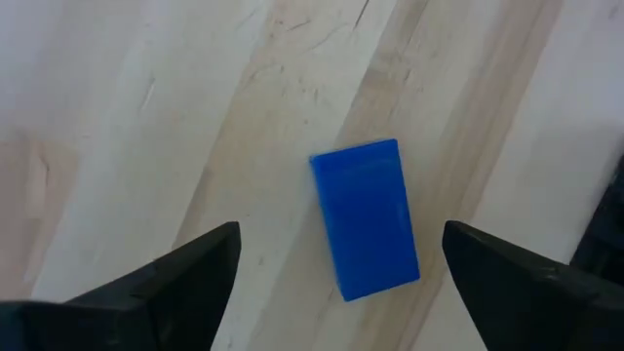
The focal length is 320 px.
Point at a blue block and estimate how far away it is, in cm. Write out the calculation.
Position in the image: (366, 218)
Opposite edges: (352, 147), (384, 290)
Span in pixels = √((384 − 352)² + (290 − 147)²) = 147 px
Physical span ≈ 6.0 cm
Distance from the camera = focal length × physical span / span in pixels = 320 × 6.0 / 147 = 13.1 cm
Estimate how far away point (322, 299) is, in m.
0.144
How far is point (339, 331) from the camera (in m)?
0.148
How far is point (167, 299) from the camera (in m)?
0.062
